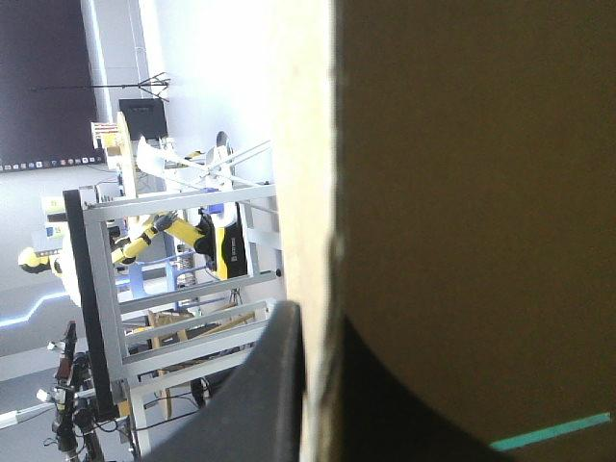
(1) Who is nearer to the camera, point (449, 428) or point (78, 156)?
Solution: Point (449, 428)
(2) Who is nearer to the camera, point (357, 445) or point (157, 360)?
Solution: Point (357, 445)
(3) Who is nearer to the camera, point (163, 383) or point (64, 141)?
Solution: Point (163, 383)
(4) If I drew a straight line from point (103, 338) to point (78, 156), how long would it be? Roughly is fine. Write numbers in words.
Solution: Two hundred eighty-eight centimetres
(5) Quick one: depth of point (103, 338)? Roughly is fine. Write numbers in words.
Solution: One hundred forty-three centimetres
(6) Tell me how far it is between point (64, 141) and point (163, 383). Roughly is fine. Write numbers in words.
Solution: Two hundred ninety-three centimetres
